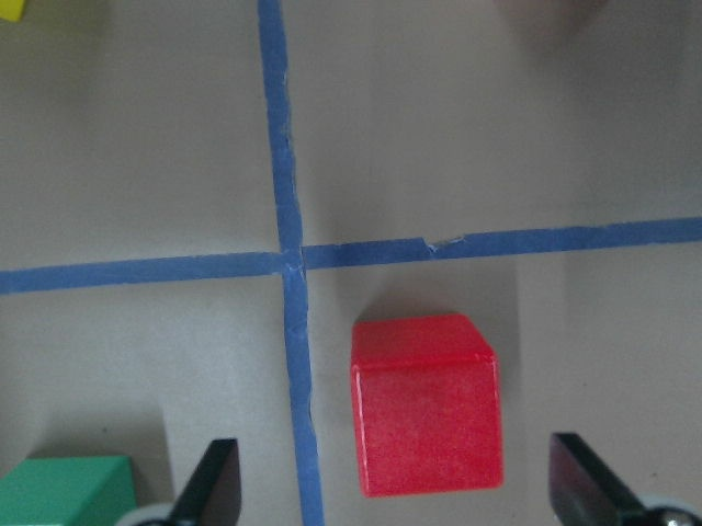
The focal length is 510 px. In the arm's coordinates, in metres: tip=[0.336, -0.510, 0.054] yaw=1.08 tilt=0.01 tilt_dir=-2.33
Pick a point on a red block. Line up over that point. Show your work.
Red block: at (425, 382)
Going straight down, the gripper lands at: (388, 432)
Offset right in the image ≈ 0.011 m
Offset up in the image ≈ 0.017 m
Image right, in the arm's axes = (cos(yaw), sin(yaw)) = (cos(1.08), sin(1.08)) = (0.471, 0.882)
Image up, in the arm's axes = (-sin(yaw), cos(yaw)) = (-0.882, 0.471)
Move = offset right · image right + offset up · image up = 0.011 · (0.471, 0.882) + 0.017 · (-0.882, 0.471) = (-0.010, 0.018) m
Target = tip + move = (0.336, -0.510) + (-0.010, 0.018) = (0.326, -0.492) m
Length of the move = √((-0.010)² + 0.018²) = 0.021 m
Already lined up (within 0.02 m)? 0.021 ≥ 0.02, so no
